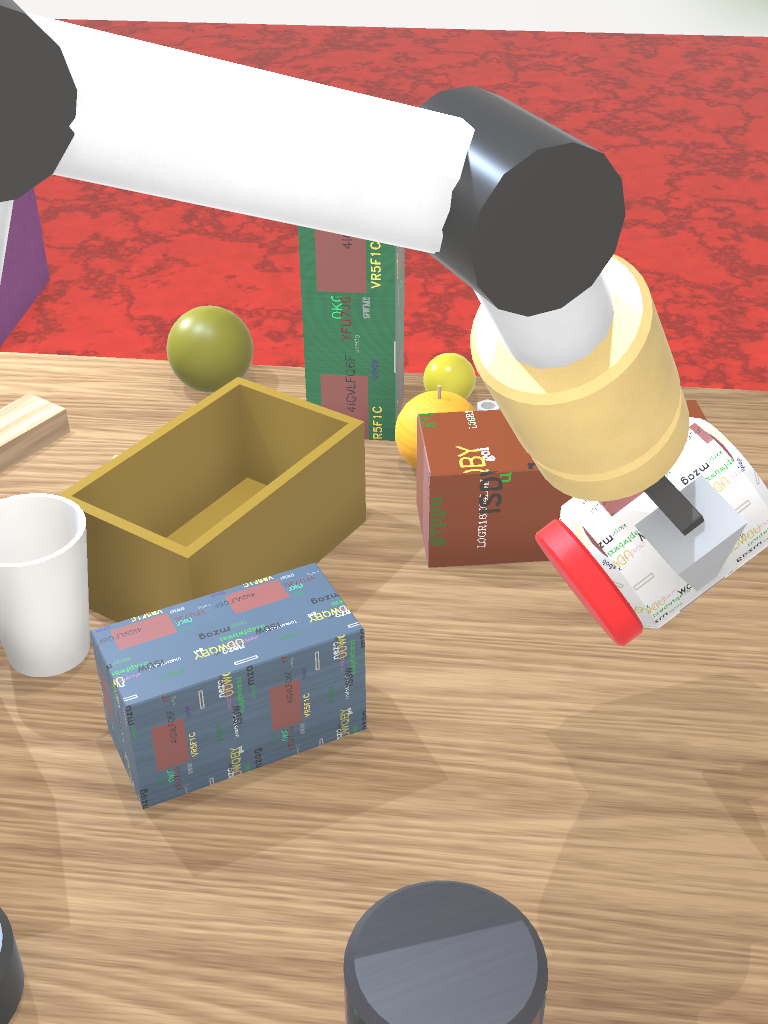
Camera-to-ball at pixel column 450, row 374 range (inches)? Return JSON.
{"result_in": 37.5}

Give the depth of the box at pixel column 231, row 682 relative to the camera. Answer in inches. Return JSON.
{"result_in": 25.0}

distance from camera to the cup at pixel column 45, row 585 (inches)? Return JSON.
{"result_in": 27.2}

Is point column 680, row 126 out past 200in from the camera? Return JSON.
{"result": false}

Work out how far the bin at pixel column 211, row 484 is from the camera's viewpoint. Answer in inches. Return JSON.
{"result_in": 33.9}

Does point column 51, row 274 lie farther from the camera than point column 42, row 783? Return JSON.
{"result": true}

